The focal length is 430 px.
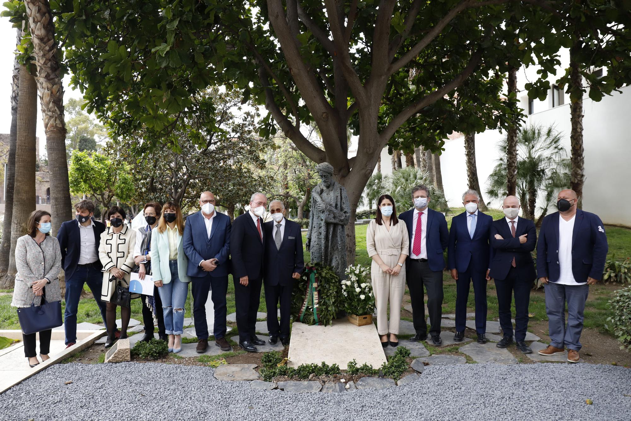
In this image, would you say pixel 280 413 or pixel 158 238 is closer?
pixel 280 413

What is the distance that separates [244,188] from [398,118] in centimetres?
936

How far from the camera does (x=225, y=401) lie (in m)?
4.26

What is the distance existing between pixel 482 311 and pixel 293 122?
30.3ft

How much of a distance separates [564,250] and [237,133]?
13.5 m

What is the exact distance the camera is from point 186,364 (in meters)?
5.35

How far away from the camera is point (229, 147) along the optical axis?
1672 centimetres

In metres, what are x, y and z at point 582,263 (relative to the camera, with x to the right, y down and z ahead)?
(3.34, 0.66, 5.31)

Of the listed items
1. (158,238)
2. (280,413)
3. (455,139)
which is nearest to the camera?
(280,413)

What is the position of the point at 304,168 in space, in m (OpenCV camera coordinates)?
(-0.72, -2.75, 28.08)

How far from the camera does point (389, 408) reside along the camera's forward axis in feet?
13.5

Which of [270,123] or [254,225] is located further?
[270,123]

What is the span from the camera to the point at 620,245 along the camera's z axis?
42.2ft

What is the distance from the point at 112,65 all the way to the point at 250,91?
3.25m

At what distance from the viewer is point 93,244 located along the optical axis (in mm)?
6059

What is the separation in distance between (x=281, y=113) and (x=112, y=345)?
5214 mm

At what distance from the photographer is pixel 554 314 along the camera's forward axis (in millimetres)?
5543

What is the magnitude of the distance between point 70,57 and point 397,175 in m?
12.7

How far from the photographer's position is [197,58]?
5977 mm

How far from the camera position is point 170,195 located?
17.1m

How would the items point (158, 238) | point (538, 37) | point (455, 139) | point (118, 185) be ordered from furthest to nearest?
point (455, 139) > point (118, 185) > point (538, 37) > point (158, 238)

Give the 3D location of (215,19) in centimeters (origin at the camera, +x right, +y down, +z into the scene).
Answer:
(-174, -333, 741)

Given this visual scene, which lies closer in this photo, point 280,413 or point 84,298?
point 280,413
